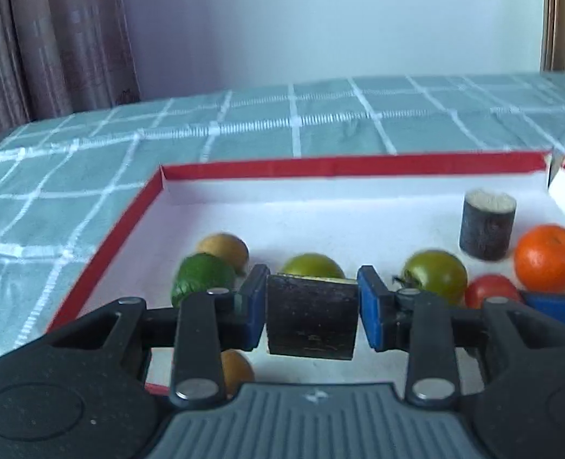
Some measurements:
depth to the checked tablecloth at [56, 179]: 38.7cm.
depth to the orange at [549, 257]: 18.4cm.
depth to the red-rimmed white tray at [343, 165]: 29.1cm.
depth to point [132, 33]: 112.4cm.
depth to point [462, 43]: 91.7cm.
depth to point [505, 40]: 87.0cm.
